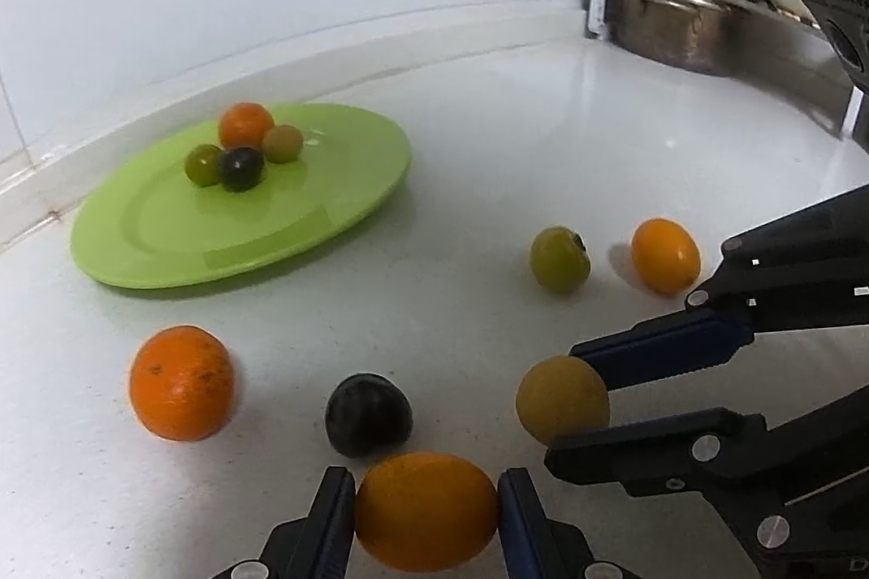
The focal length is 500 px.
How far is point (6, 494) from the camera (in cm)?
14.8
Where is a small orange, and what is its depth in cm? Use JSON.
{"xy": [665, 256], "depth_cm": 19.9}
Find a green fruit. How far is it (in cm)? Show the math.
Location: (558, 257)
Edges: (543, 230), (574, 291)
Size in pixels = sqrt((574 - 543)^2 + (291 - 230)^2) = 68 px
Real size: about 2.9 cm
Depth = focal length * real size / size in pixels = 500 * 2.9 / 68 = 21.3 cm
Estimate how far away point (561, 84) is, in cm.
42.8
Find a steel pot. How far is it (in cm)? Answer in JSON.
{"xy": [674, 23], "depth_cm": 47.6}
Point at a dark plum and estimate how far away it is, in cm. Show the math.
Location: (367, 413)
Edges: (324, 422), (411, 407)
Size in pixels = sqrt((411 - 324)^2 + (422 - 407)^2) = 88 px
Real size: about 2.8 cm
Depth = focal length * real size / size in pixels = 500 * 2.8 / 88 = 15.9 cm
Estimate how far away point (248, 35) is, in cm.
34.0
